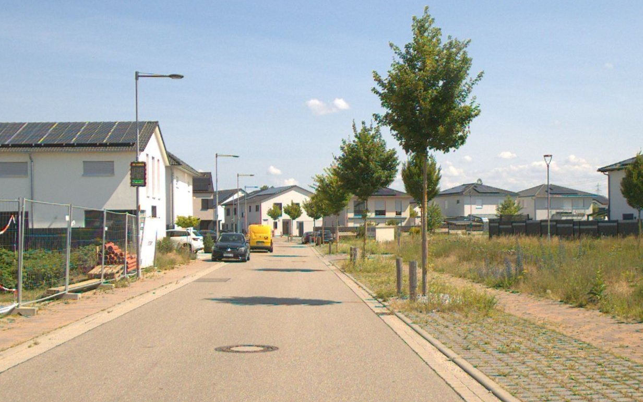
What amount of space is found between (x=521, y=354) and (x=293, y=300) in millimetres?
9358

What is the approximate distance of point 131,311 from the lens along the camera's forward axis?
1627cm

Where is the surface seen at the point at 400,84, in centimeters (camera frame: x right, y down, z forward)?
(170, -238, 1816)

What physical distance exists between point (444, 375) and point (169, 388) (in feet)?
9.63

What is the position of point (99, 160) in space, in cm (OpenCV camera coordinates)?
(-1176, -204, 4483)

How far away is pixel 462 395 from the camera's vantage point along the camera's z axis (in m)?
7.99

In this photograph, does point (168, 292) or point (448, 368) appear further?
point (168, 292)

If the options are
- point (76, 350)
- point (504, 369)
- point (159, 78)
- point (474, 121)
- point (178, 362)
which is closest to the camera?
point (504, 369)

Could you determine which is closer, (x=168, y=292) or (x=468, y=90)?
(x=468, y=90)

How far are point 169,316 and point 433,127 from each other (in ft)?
23.0

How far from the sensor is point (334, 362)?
32.8 feet

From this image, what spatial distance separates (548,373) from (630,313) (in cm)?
506

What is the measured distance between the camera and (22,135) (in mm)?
46510

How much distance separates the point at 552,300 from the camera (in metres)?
16.7

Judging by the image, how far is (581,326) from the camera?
1271cm

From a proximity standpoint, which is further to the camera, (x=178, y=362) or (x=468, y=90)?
(x=468, y=90)

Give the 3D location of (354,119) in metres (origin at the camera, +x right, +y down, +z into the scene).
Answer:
(1.36, -3.21, 35.11)

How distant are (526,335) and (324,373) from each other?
3.99m

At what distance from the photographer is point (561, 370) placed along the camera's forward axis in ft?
29.5

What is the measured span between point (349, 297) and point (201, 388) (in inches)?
471

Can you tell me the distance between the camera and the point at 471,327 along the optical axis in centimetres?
1314

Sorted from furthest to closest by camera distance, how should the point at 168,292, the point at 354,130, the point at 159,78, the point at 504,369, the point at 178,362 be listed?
the point at 354,130, the point at 159,78, the point at 168,292, the point at 178,362, the point at 504,369

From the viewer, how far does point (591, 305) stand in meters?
15.3
